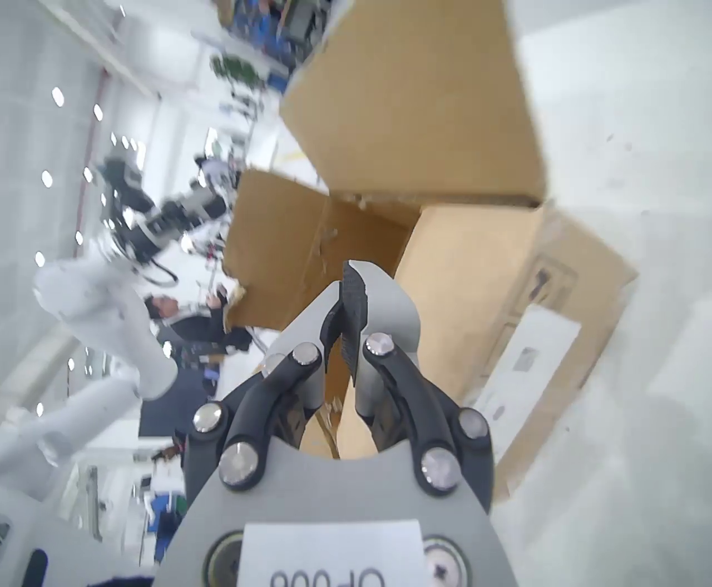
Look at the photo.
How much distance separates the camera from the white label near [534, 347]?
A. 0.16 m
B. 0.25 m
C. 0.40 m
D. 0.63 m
A
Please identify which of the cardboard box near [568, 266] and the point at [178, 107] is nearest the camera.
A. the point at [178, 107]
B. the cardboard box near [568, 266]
B
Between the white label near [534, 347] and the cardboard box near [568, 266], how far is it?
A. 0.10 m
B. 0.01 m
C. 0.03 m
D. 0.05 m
D
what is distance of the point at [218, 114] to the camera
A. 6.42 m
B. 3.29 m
A
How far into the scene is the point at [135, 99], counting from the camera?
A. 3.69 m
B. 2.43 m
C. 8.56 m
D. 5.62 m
D
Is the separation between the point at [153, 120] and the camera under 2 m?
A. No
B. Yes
A
